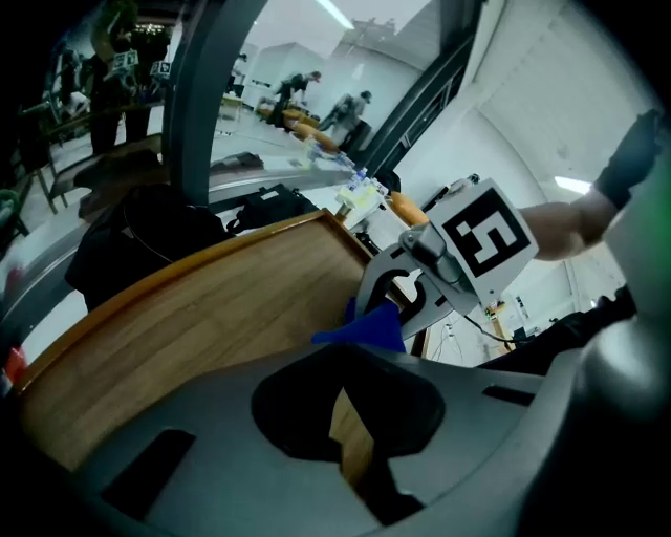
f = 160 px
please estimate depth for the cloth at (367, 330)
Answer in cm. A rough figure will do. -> 13
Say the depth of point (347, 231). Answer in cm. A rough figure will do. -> 27
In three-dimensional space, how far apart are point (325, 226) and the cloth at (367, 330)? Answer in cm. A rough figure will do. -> 19
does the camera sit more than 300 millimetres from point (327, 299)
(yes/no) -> No.
